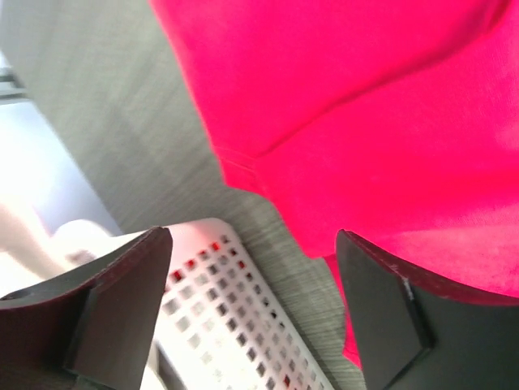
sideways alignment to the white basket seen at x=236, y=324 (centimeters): 1.1 to the left
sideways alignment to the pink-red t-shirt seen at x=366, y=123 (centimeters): 5.8 to the right
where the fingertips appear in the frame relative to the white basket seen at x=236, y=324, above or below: above
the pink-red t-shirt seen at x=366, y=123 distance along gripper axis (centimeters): 5.0
